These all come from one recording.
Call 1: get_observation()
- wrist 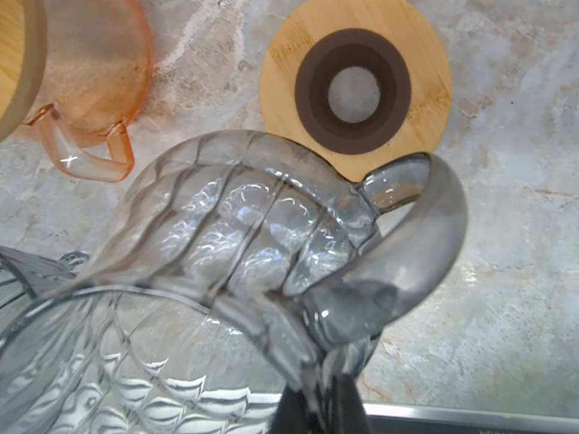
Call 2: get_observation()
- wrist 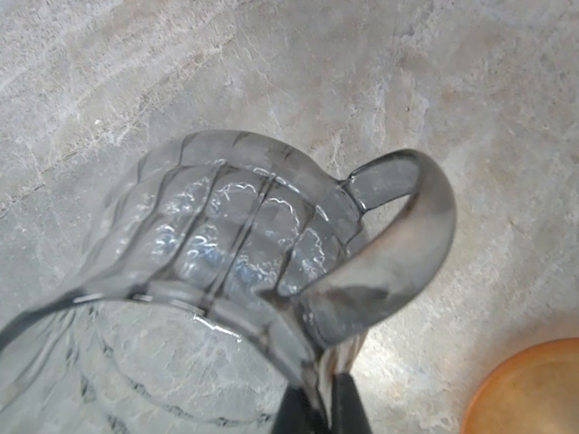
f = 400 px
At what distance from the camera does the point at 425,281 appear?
From the viewpoint of this photo, the point at 425,281 is 8.6 cm away.
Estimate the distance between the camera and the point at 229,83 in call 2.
The point at 229,83 in call 2 is at a depth of 18.4 cm.
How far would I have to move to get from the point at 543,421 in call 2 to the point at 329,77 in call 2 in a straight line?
The direct distance between the point at 543,421 in call 2 and the point at 329,77 in call 2 works out to 19.0 cm.
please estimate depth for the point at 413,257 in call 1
The point at 413,257 in call 1 is at a depth of 8.6 cm.
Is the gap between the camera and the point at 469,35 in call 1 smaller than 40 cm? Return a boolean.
true
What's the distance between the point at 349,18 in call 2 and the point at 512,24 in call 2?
The distance separating the point at 349,18 in call 2 and the point at 512,24 in call 2 is roughly 6.9 cm.
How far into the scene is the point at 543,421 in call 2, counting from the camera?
Measured from the camera, the point at 543,421 in call 2 is 20.3 cm away.
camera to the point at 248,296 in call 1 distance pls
Looking through the camera, the point at 248,296 in call 1 is about 9.2 cm away.
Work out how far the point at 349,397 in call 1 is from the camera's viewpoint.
The point at 349,397 in call 1 sits 8.7 cm from the camera.
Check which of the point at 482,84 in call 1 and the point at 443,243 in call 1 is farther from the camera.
Between the point at 482,84 in call 1 and the point at 443,243 in call 1, the greater distance from the camera belongs to the point at 482,84 in call 1.
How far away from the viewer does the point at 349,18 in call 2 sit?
Seen from the camera, the point at 349,18 in call 2 lies at a depth of 16.7 cm.
